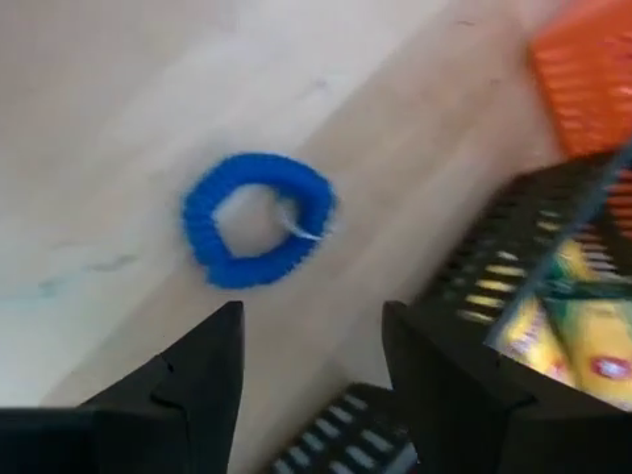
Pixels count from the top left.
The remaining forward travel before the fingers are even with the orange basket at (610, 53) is 3 inches.
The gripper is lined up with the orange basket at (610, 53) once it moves 5 inches right and 3 inches up.
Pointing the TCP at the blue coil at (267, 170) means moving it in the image up.
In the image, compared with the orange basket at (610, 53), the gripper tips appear lower.
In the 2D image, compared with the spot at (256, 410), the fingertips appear higher.
